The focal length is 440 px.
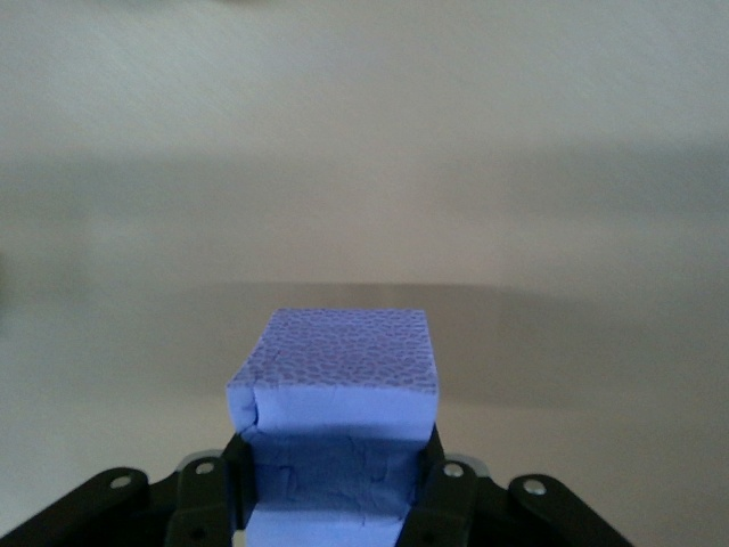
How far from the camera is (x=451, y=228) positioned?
0.214 m

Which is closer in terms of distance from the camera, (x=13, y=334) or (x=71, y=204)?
(x=71, y=204)

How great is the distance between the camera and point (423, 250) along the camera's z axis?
0.219 m

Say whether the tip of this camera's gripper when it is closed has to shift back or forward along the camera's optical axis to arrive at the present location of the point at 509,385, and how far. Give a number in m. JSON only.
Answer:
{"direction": "forward", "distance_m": 0.076}

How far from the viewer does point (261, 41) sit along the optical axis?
19.3 centimetres

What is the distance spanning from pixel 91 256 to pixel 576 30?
26.1 centimetres

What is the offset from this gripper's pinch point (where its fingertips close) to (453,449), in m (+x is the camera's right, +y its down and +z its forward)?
(0.061, 0.039, 0.095)

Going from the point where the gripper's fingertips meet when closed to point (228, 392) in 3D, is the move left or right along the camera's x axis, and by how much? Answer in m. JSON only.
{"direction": "left", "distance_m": 0.029}

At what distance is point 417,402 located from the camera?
0.123 metres

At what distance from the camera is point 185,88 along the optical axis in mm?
204

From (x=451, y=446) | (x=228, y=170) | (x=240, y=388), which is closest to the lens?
(x=240, y=388)

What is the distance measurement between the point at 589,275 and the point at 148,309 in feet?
0.772

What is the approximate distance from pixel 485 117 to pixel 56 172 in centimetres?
21.6

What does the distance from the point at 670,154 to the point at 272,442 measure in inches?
7.89

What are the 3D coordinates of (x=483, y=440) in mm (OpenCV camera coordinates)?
(67, 94, 255)

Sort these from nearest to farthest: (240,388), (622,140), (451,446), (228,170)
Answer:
(240,388) → (622,140) → (228,170) → (451,446)

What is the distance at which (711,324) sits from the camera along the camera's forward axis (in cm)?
21.7

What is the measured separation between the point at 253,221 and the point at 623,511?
273mm

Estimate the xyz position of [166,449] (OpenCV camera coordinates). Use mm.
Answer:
(-131, 111, 285)

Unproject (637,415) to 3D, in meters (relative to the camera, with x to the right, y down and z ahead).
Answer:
(0.147, 0.075, 0.239)

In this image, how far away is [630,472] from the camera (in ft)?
0.827

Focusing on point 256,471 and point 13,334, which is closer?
point 256,471

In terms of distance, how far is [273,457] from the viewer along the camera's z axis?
0.421 ft

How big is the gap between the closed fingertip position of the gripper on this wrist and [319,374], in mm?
49

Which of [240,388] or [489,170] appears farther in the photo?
[489,170]

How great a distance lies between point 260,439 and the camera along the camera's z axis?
4.99 inches

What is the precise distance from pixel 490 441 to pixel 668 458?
0.099m
